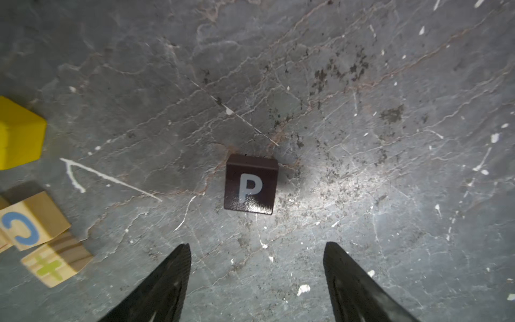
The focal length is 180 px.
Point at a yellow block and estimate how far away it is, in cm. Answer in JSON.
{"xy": [58, 259], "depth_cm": 12.6}
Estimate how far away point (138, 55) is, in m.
0.100
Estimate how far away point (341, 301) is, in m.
0.079
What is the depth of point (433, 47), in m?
0.093
